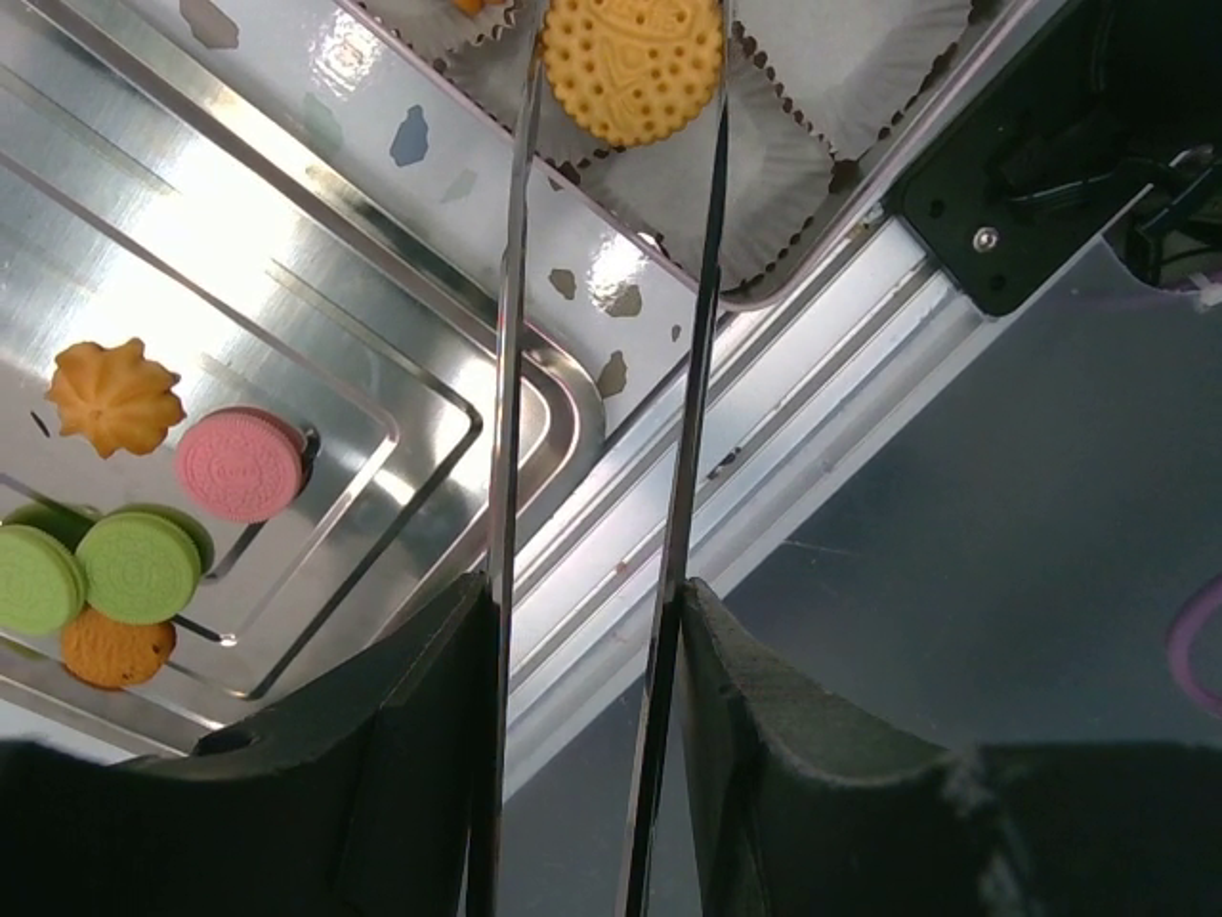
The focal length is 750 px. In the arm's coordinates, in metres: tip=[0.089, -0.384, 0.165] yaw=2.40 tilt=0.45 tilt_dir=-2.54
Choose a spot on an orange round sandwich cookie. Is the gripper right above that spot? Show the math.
Orange round sandwich cookie: pixel (634, 65)
Spot straight below the gripper: (555, 381)
Error right in the image ≈ 0.021 m
Error up in the image ≈ 0.100 m
Image right, in the arm's axes = (cos(yaw), sin(yaw)) = (cos(2.40), sin(2.40)) = (-0.737, 0.675)
Image up, in the arm's axes = (-sin(yaw), cos(yaw)) = (-0.675, -0.737)
Move = error right · image right + error up · image up = 0.021 · (-0.737, 0.675) + 0.100 · (-0.675, -0.737) = (-0.083, -0.060) m
Target = tip + move = (0.089, -0.384) + (-0.083, -0.060) = (0.006, -0.444) m
Length of the move = √((-0.083)² + (-0.060)²) = 0.102 m
Lined up (within 0.02 m)? 0.102 ≥ 0.02, so no
